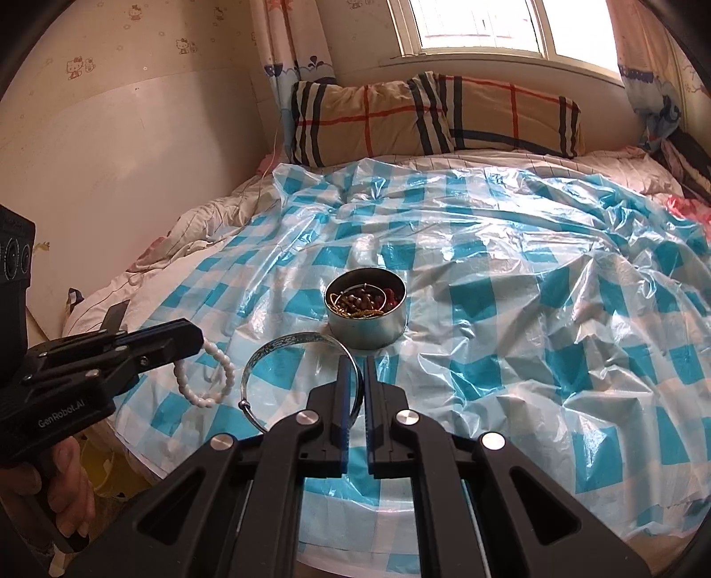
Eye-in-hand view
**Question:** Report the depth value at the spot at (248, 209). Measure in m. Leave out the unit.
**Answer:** 0.816

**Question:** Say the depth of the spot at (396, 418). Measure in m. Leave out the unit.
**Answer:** 0.076

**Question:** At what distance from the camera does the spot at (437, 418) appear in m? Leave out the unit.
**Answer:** 0.200

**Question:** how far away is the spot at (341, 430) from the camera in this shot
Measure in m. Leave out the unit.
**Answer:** 0.074

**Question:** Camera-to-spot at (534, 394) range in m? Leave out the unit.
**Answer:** 0.197

